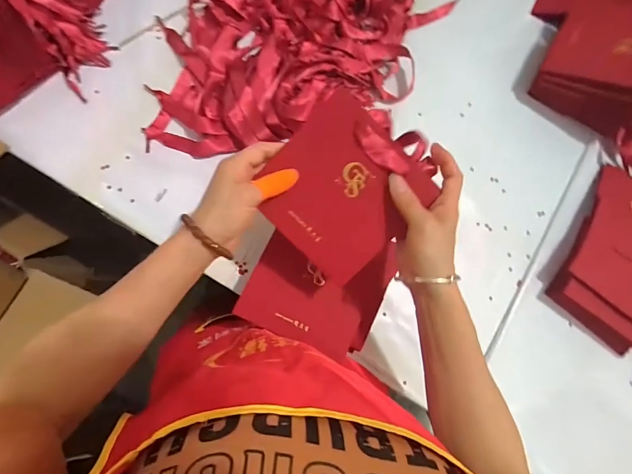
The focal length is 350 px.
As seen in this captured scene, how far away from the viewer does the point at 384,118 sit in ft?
1.107

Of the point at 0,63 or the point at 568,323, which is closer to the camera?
the point at 0,63

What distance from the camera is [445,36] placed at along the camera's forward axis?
56.4cm

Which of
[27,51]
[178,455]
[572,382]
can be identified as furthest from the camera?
[572,382]

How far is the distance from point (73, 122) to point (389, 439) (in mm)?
548

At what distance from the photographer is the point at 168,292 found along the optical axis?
29.7 cm

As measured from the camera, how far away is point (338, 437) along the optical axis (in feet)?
0.615

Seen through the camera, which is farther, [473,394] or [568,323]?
[568,323]

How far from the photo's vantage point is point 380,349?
0.482 metres

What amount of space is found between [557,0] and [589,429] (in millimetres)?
662

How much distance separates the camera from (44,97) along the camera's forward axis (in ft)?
1.607

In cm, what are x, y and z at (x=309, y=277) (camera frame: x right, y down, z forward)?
(-0.8, 4.8, 42.3)

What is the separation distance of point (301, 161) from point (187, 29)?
14.10 inches

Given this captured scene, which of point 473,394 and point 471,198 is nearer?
point 473,394

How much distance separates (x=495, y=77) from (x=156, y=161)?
530 mm

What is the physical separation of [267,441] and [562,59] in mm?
644

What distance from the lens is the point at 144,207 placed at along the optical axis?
1.577 feet

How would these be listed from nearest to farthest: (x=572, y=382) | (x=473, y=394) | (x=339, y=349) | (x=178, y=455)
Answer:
(x=178, y=455) → (x=473, y=394) → (x=339, y=349) → (x=572, y=382)

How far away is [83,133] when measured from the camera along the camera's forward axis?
1.606ft

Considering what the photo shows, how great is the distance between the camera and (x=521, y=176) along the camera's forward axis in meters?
0.537

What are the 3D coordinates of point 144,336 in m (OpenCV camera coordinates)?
(-0.144, 0.083, 0.297)

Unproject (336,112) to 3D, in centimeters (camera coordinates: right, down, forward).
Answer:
(1.9, -11.4, 32.6)

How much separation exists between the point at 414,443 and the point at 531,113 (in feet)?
1.822
